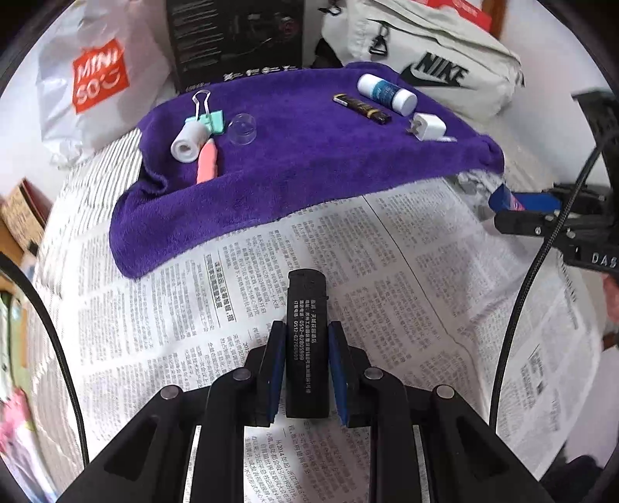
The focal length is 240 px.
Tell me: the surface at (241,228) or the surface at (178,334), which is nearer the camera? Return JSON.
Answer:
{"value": "surface at (178,334)"}
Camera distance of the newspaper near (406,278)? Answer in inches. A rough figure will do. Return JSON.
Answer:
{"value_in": 6}
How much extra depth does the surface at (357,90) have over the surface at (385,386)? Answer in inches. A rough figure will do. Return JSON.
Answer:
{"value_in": 7}
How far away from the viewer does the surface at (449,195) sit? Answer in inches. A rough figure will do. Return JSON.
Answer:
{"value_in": 7}
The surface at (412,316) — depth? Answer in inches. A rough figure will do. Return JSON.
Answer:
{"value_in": 5}
